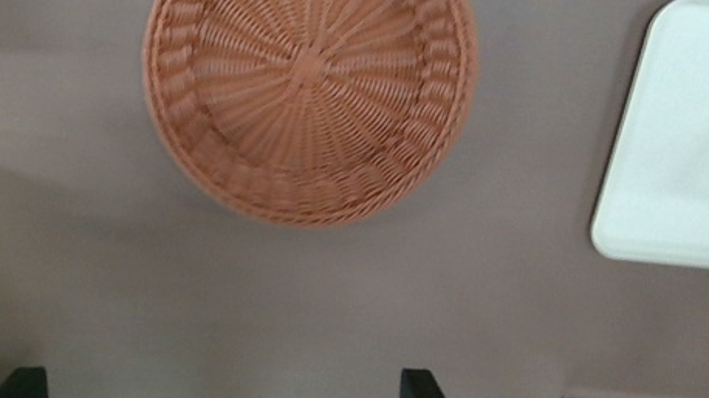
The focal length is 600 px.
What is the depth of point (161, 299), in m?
0.665
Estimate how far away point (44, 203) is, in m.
0.631
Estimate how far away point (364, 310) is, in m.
0.666
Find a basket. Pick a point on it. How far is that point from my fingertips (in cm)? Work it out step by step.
Where the fingertips would meet: pixel (229, 378), depth: about 16.3 cm
Basket: pixel (308, 50), depth: about 56.7 cm
Ahead = object depth - fingertip depth = 56.7 - 16.3 = 40.4 cm
Right of the fingertips: about 4.5 cm
Down from the fingertips: about -18.0 cm
Distance = sqrt(ahead^2 + right^2 + down^2) = sqrt(40.4^2 + 4.5^2 + (-18.0)^2) = 44.5 cm
